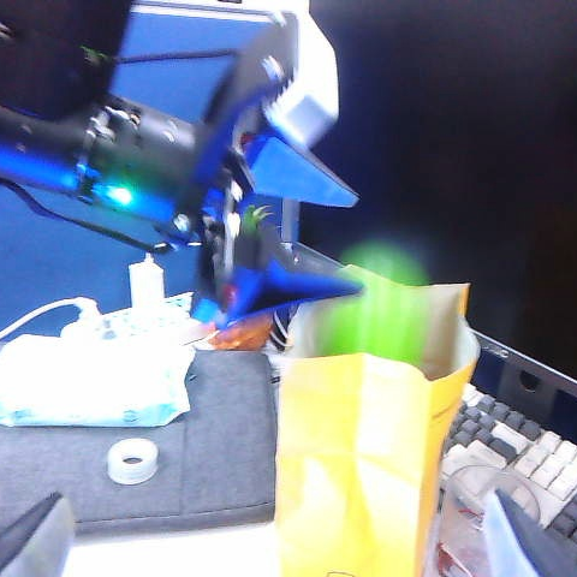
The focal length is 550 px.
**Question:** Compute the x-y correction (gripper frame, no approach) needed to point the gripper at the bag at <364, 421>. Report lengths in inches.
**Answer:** Go 1.0 in to the right and 5.6 in down.

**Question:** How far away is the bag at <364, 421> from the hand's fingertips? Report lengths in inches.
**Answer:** I estimate 8.5 in.

